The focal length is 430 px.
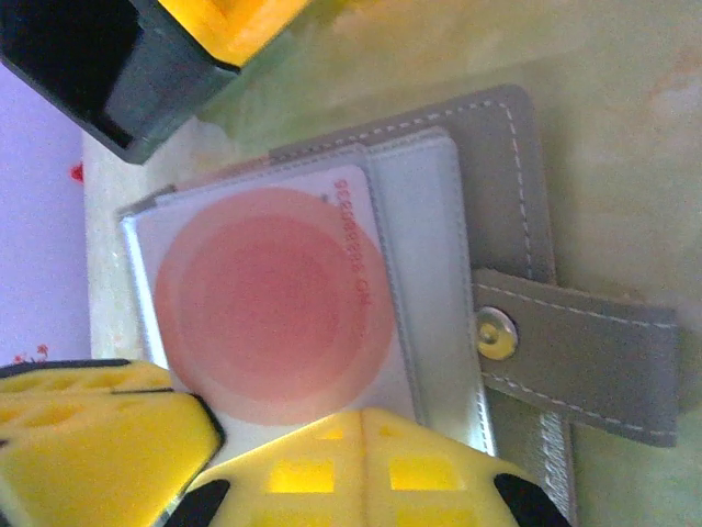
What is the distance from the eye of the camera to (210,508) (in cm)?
5.7

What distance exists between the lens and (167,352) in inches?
3.97

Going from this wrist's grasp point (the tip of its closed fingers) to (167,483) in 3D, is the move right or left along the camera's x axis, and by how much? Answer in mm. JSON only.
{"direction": "left", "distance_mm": 41}

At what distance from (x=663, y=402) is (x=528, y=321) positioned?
22 mm

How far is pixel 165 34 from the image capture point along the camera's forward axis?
0.12 m

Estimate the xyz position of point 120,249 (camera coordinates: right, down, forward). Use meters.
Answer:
(-0.210, -0.013, 0.381)

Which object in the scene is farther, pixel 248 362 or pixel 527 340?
pixel 248 362

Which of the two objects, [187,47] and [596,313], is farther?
[187,47]

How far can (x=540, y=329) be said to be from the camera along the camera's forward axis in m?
0.07

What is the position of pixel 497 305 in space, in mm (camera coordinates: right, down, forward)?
(27, 8, 80)

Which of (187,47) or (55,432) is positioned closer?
(55,432)

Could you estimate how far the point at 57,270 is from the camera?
0.59 m

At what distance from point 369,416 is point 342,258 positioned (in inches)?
1.27

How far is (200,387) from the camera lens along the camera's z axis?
0.330ft

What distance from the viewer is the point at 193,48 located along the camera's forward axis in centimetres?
12.0

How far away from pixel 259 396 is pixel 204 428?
0.01 meters

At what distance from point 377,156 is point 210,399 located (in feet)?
0.22

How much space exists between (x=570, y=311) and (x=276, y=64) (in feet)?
0.44

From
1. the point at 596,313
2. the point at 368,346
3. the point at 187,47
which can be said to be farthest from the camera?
the point at 187,47

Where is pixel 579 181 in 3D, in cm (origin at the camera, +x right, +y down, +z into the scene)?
(4.1, -1.5, 7.7)

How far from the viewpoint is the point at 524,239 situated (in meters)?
0.08

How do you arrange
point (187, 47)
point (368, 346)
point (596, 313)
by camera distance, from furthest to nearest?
point (187, 47)
point (368, 346)
point (596, 313)

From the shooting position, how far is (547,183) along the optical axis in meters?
0.08

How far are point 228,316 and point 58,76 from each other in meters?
0.17

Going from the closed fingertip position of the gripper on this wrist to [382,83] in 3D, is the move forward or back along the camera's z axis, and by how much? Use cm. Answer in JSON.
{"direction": "forward", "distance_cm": 2.2}

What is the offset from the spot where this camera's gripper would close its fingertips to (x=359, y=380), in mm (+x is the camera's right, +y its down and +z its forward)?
(-1, -11, -1)

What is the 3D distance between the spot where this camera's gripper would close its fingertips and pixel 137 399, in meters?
0.05
